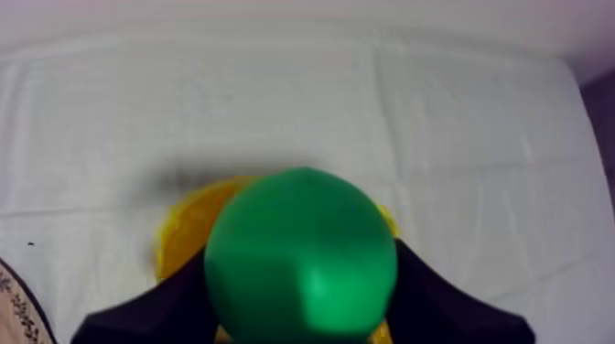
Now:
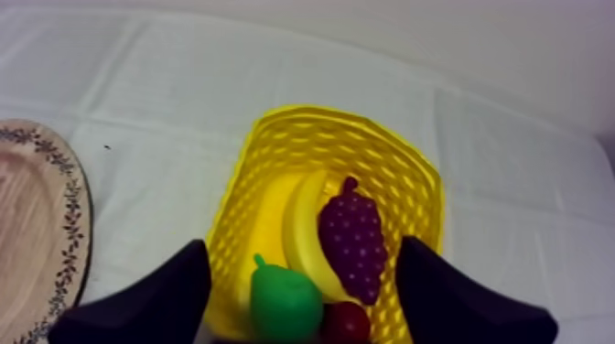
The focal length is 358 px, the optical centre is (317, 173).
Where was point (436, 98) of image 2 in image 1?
[376, 61]
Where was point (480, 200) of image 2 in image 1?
[440, 180]
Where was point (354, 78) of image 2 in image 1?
[273, 64]
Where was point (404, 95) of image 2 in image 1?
[337, 69]
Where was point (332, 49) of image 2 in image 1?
[240, 31]
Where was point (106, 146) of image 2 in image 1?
[30, 243]
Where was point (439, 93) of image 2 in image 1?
[379, 53]
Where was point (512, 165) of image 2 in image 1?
[472, 123]
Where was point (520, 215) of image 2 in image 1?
[486, 182]
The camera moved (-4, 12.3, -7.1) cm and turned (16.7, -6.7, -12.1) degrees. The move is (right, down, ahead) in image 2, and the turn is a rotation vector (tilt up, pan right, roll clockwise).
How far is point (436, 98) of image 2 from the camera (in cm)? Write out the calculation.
Same point in image 1: (376, 61)
Lens distortion: too large to triangulate
Estimated depth ≈ 51.0 cm
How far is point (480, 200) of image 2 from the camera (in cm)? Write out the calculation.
Same point in image 1: (440, 180)
Lens distortion: too large to triangulate
Estimated depth ≈ 44.2 cm
